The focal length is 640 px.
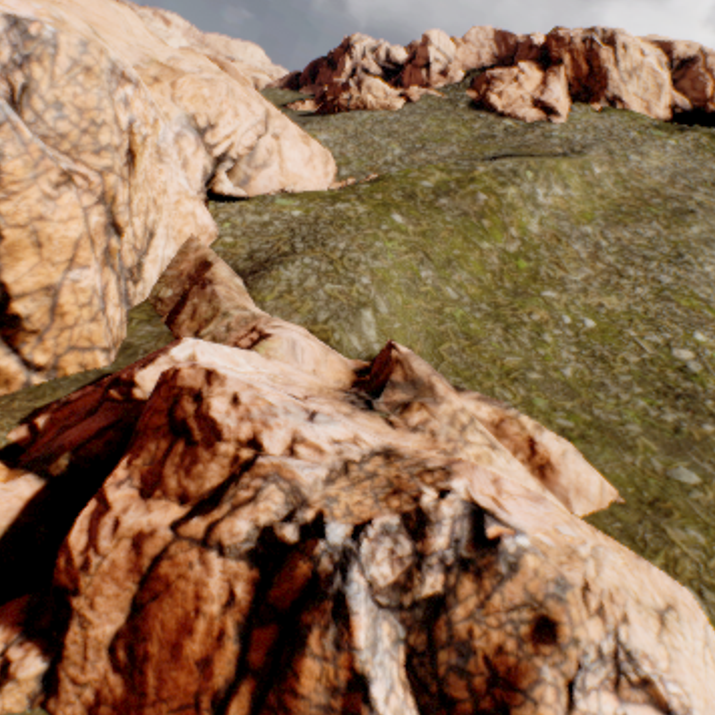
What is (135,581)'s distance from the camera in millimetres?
15847

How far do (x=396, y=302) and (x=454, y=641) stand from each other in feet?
80.0

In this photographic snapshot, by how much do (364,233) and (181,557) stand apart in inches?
1132

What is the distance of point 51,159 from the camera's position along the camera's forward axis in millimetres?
23617

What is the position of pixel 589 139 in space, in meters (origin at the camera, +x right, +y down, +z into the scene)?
(27.26, -25.79, 72.97)

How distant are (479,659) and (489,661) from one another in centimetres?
20

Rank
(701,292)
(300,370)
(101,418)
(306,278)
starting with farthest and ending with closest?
(701,292) > (306,278) > (300,370) > (101,418)

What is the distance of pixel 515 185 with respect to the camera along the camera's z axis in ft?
174

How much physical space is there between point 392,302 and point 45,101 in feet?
66.9

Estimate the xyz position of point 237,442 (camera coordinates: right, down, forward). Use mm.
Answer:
(-3244, 2186, 17884)

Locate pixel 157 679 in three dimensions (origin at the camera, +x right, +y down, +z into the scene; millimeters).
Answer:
(-4315, 6784, 14954)

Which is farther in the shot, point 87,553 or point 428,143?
point 428,143

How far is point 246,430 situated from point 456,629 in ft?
23.6

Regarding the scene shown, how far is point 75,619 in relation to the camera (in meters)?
16.0

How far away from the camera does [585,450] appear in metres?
30.6

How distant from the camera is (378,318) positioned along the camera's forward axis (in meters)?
35.3

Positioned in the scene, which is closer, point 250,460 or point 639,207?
point 250,460

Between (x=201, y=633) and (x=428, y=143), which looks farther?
(x=428, y=143)

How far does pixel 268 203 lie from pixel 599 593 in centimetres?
3558

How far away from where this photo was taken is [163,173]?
34.6 m

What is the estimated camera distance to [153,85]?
38.6 m

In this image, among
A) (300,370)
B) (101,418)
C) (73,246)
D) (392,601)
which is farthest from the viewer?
(300,370)

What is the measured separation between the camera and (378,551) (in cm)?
1496
